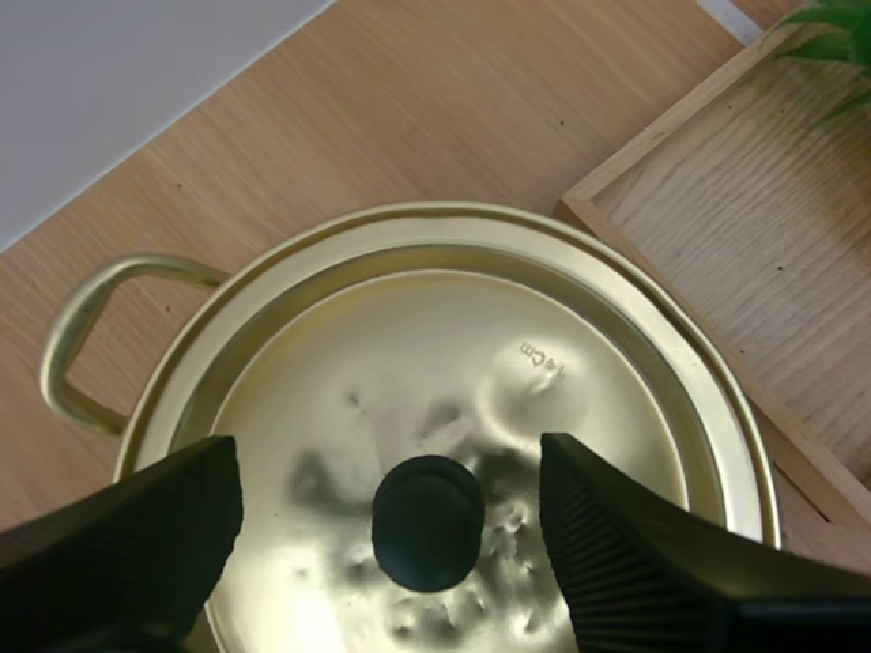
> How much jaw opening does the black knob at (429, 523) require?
2.4 centimetres
